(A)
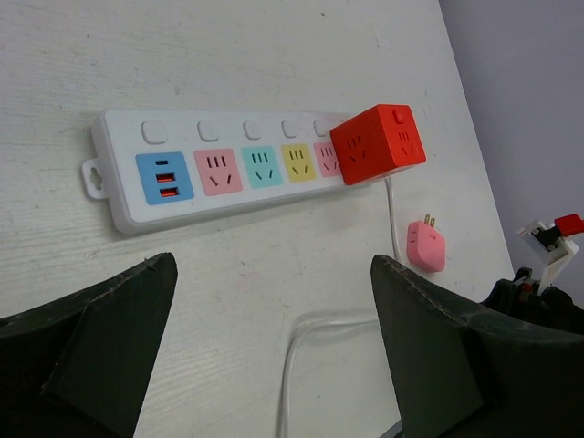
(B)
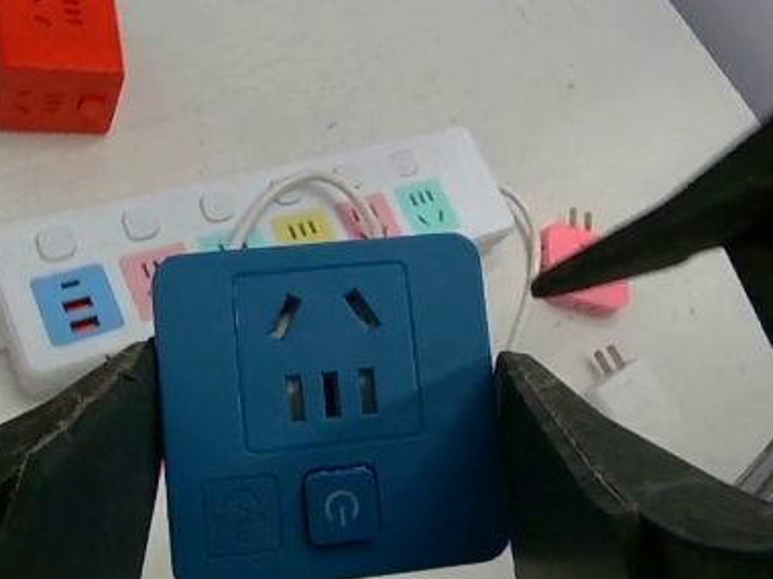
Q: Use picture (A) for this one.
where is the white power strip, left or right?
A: left
